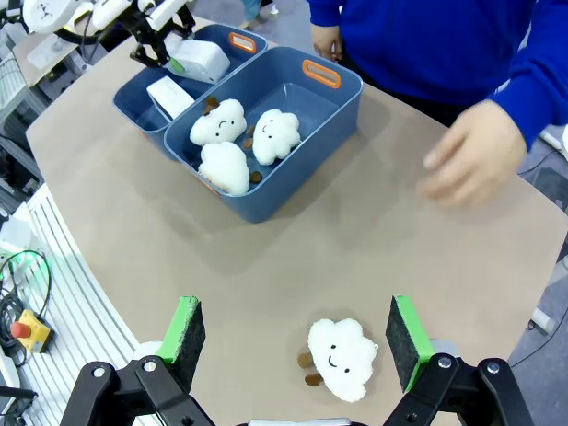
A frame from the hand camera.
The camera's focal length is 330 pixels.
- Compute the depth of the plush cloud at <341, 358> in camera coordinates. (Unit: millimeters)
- around 357 millimeters
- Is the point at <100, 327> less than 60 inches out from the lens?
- yes
